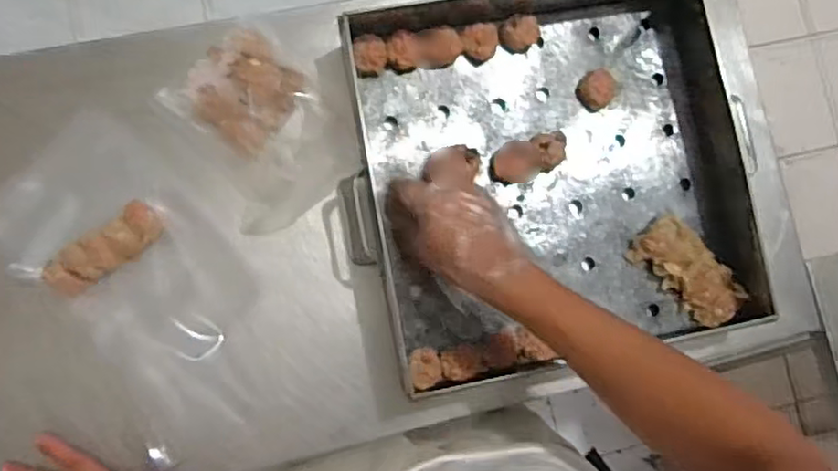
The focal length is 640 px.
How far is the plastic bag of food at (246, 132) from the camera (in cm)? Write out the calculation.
Endpoints: (211, 47), (317, 206)
Real size ~ 20.7 cm
Apparent size = sqrt((317 - 211)**2 + (206 - 47)**2) = 191 px
Distance from the camera = focal length * real size / apparent size = 640 * 20.7 / 191 = 69.4 cm
